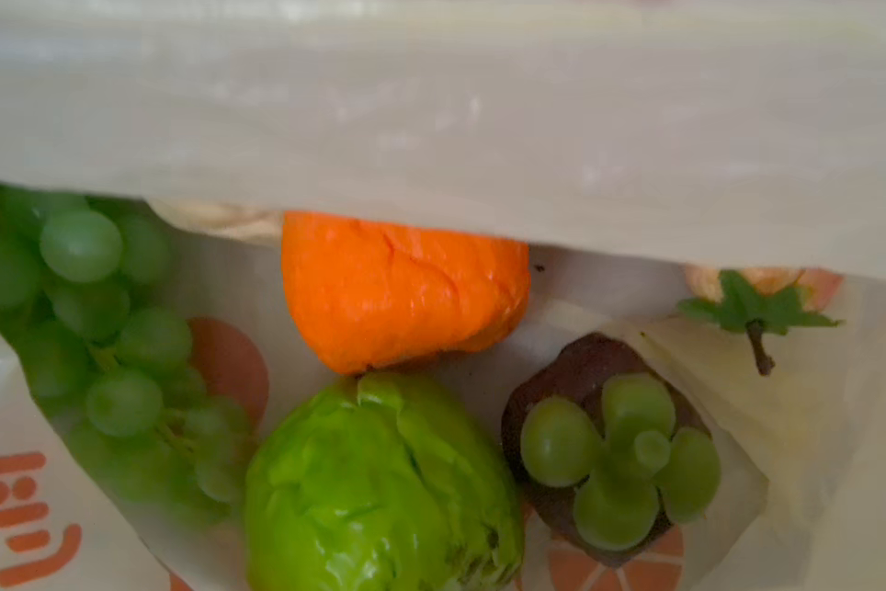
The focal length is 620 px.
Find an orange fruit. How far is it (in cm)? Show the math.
Pixel: (402, 289)
Edge pixels: (283, 287), (521, 320)
Span in the image = √((521 - 283)² + (320 - 287)²) = 240 px
True span ≈ 6.0 cm
Depth = focal length × true span / span in the image = 620 × 6.0 / 240 = 15.5 cm
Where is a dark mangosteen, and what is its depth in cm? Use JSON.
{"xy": [613, 452], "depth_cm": 15.3}
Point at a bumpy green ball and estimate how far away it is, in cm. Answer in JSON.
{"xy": [382, 515], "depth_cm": 13.9}
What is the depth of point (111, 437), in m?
0.166
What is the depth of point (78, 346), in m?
0.165
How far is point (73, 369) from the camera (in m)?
0.164
